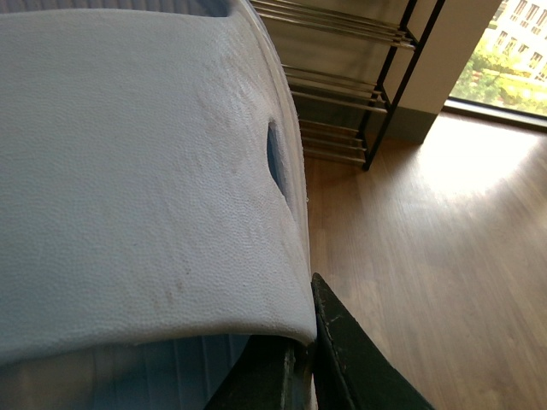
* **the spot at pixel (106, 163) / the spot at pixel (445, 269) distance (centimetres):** 84
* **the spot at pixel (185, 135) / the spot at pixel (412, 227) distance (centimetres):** 87
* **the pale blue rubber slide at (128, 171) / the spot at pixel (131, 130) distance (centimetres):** 1
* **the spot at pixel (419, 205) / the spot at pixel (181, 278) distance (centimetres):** 97
